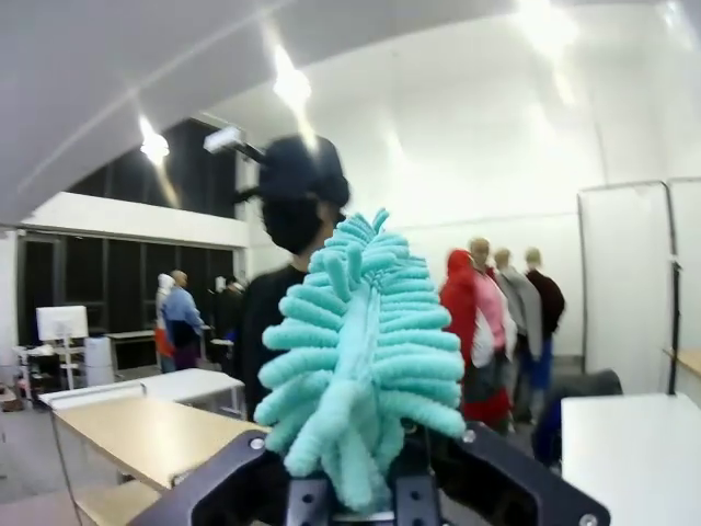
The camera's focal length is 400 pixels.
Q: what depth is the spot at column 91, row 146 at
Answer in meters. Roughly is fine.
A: Roughly 2.22 m from the viewpoint.
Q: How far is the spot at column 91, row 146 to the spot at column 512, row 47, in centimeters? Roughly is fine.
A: 563 cm
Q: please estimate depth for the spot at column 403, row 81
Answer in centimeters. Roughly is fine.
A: Roughly 558 cm.
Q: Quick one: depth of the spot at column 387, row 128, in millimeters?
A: That's 5852 mm.
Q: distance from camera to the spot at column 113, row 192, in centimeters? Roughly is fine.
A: Roughly 585 cm.
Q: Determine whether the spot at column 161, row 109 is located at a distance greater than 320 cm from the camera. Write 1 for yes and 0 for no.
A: 0
